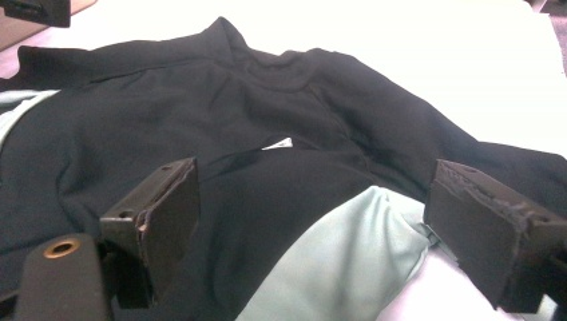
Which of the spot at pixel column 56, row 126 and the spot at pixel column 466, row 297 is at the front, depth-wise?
the spot at pixel column 466, row 297
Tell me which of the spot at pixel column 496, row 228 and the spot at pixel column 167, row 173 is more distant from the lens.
the spot at pixel column 167, row 173
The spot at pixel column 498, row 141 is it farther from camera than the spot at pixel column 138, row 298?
yep
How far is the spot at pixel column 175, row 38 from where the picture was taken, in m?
0.324m
